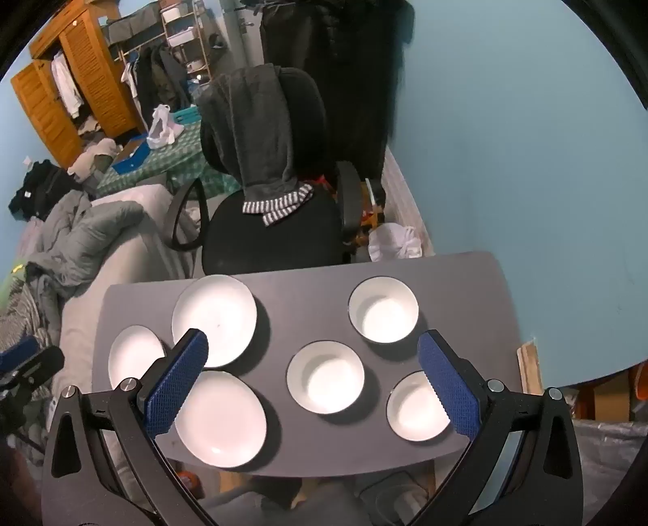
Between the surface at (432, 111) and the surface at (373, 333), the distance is 64 cm.
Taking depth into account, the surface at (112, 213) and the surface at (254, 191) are 63 cm apart.
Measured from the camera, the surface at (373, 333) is 39 cm away.
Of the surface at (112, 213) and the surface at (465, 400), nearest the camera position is the surface at (465, 400).
